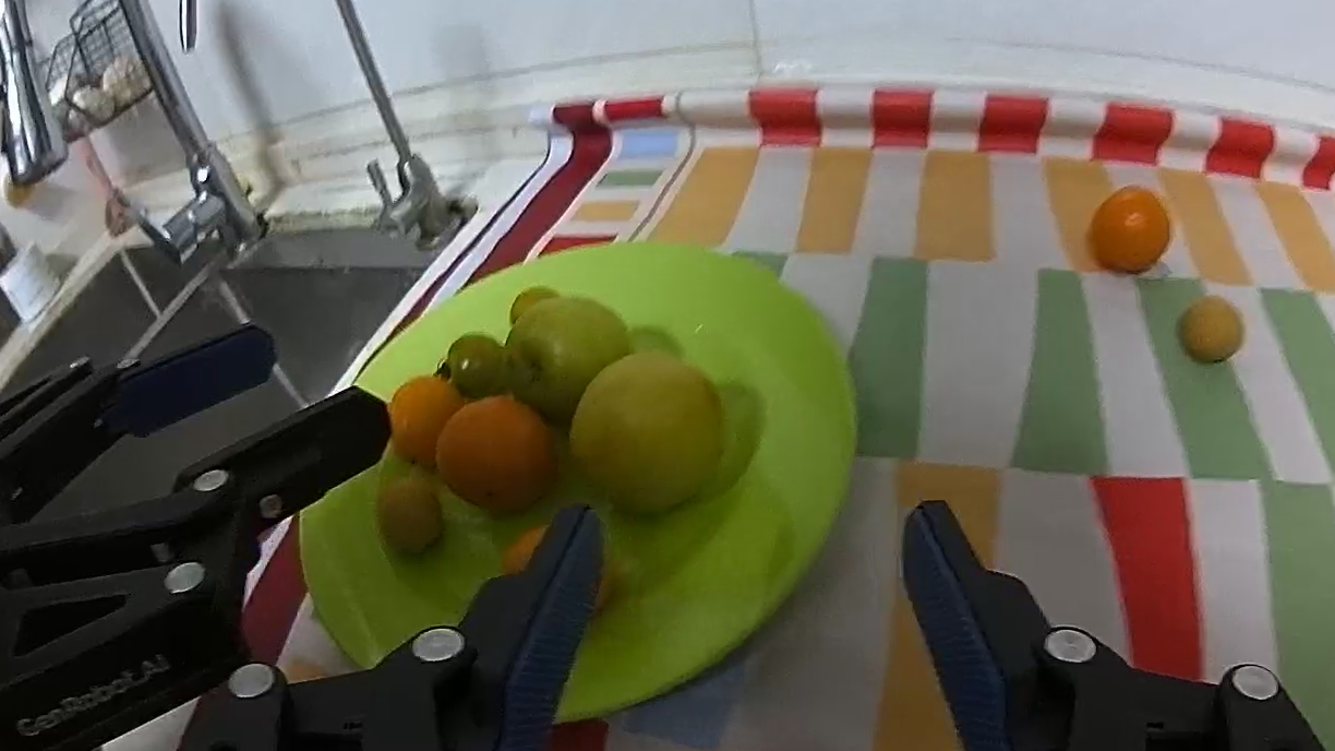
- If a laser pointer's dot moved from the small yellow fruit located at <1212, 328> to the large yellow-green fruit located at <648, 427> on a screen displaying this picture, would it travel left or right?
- left
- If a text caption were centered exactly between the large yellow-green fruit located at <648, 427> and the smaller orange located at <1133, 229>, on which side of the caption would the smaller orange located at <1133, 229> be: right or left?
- right
